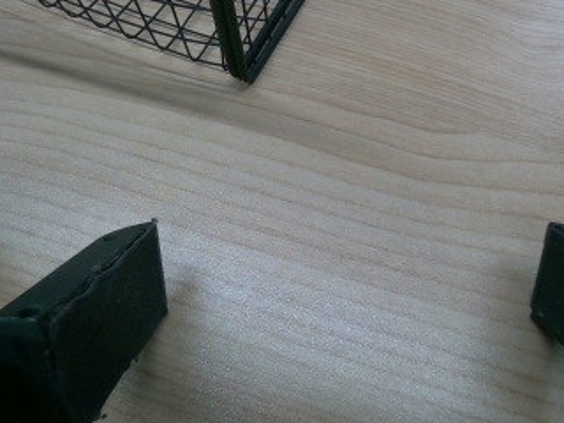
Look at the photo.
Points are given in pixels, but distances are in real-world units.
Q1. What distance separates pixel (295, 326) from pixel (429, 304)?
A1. 3.4 centimeters

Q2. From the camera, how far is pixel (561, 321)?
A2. 7.1 centimeters

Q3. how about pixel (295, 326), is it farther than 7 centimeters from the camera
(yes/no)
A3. yes

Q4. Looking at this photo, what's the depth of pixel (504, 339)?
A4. 8.8 centimeters

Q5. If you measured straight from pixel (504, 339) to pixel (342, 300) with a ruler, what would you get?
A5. 4.0 centimeters

